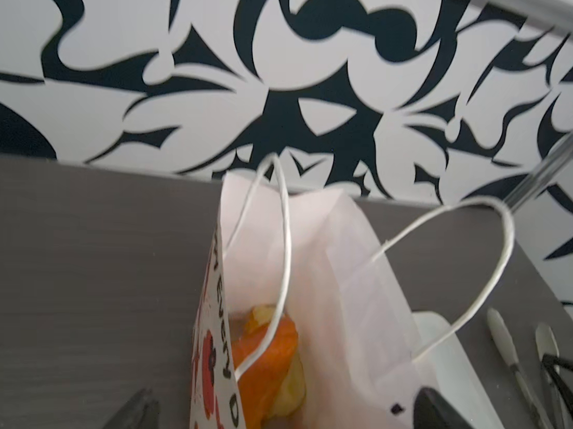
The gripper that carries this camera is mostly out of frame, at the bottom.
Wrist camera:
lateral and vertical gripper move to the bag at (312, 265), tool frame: Right 35 millimeters / down 116 millimeters.
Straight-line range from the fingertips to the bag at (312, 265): 261 millimeters.
